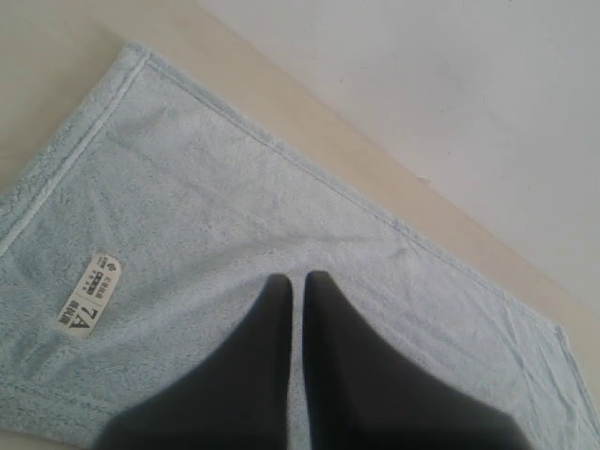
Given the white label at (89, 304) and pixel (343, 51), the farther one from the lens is pixel (343, 51).
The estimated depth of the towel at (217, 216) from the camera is 16 inches.
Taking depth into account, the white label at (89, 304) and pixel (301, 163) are 12 inches apart.
